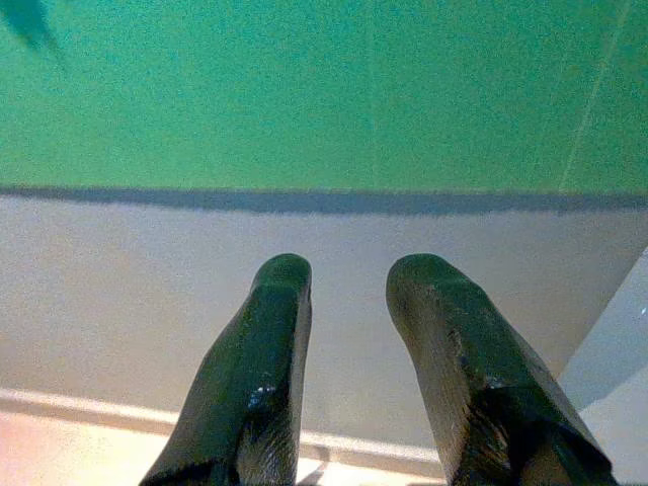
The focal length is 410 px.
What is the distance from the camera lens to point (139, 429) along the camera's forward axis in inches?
31.02

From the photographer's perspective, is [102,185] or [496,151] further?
[102,185]

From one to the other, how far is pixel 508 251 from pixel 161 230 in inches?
10.61

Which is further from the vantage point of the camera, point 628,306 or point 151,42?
point 628,306

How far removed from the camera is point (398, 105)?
0.729ft

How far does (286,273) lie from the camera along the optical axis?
0.276 ft

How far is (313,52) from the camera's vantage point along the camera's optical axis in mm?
211

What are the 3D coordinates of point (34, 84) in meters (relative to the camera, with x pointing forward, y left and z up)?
(0.255, 0.179, 0.096)

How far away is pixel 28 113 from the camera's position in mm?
272

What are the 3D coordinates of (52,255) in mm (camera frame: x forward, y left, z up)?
(405, 268, -17)

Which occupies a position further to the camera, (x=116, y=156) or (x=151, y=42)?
(x=116, y=156)

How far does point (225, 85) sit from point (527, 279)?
0.25m

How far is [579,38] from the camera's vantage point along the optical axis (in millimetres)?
186

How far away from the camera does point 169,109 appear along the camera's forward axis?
24.9 centimetres

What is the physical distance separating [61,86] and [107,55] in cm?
4.5

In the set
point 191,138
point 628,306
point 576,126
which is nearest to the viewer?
point 576,126

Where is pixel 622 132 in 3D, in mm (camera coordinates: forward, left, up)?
(212, -155, 55)

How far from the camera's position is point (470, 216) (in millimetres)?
269

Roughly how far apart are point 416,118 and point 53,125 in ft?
0.78

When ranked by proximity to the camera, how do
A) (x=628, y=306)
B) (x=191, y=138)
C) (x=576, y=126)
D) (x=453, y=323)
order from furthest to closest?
1. (x=628, y=306)
2. (x=191, y=138)
3. (x=576, y=126)
4. (x=453, y=323)

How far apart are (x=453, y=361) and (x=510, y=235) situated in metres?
0.24

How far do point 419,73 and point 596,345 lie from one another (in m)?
0.29

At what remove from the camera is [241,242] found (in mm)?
331
